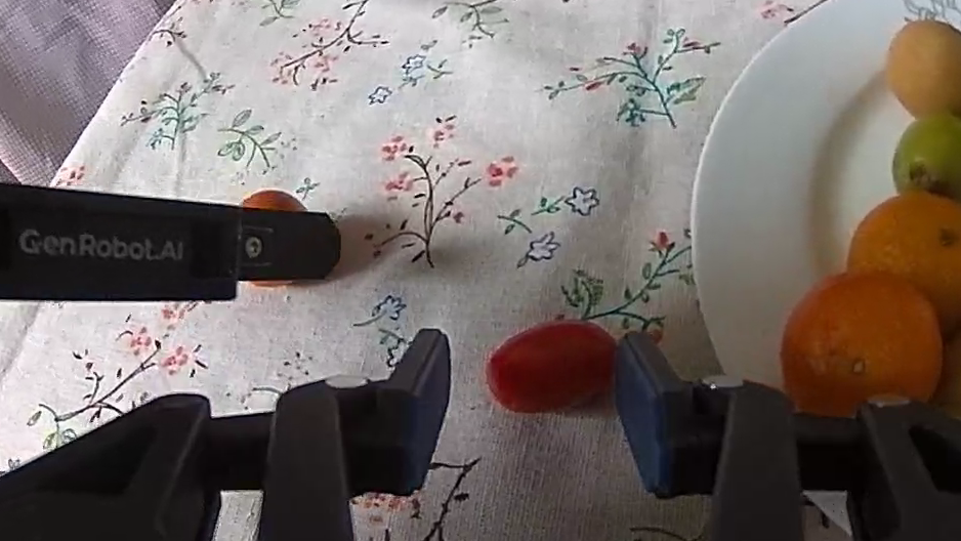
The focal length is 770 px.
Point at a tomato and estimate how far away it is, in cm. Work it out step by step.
Location: (557, 366)
Endpoints: (546, 324), (557, 410)
Size in pixels = √((557 − 546)² + (410 − 324)²) = 87 px
True size ≈ 2.0 cm
Distance = focal length × true size ÷ size in pixels = 770 × 2.0 ÷ 87 = 17.7 cm
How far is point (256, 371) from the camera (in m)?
0.209
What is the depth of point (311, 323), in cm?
21.7
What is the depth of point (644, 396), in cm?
10.7
